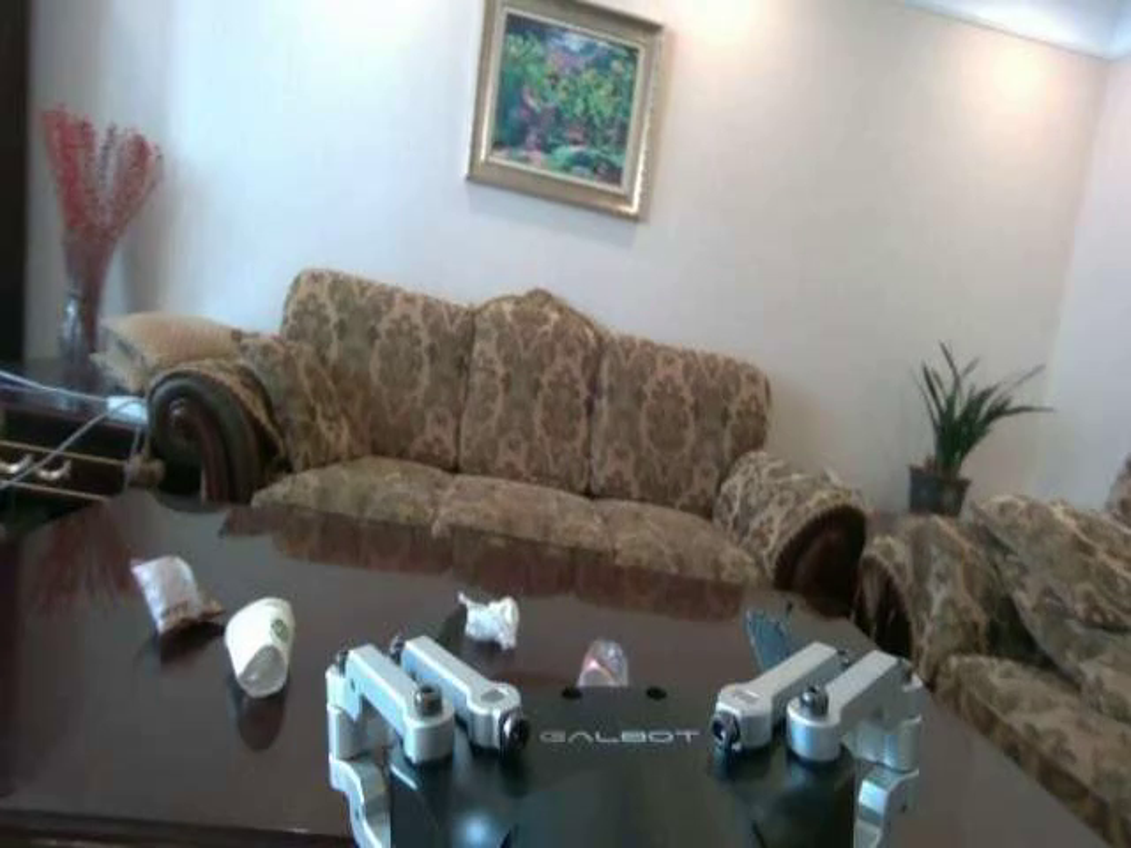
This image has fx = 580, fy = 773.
I'd like to know the width of the cup near (262, 642). Tell me briefly.
=> The cup near (262, 642) has a width of 8.3 cm.
What depth does the camera see the cup near (262, 642) at? Answer in a sentence.
=> The cup near (262, 642) has a depth from the camera of 72.6 cm.
